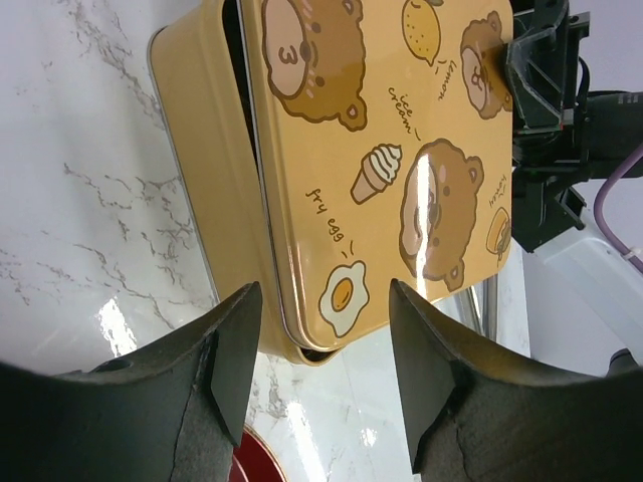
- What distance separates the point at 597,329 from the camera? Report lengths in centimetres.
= 74.0
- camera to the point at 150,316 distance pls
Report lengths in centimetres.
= 19.2
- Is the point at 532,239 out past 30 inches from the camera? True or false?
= False
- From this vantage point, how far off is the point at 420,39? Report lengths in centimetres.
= 19.6
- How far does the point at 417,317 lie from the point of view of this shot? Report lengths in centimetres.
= 10.4
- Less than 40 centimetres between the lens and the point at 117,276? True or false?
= True
